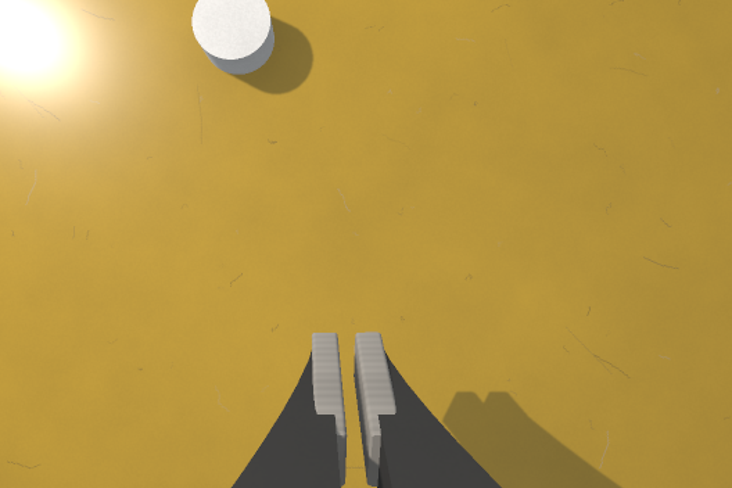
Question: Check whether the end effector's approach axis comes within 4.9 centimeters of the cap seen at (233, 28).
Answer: No

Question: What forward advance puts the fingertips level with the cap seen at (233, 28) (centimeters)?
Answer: 7.7

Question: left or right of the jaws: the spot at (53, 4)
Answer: left

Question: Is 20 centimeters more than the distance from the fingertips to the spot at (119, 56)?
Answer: Yes

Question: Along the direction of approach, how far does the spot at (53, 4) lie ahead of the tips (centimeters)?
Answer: 10.2

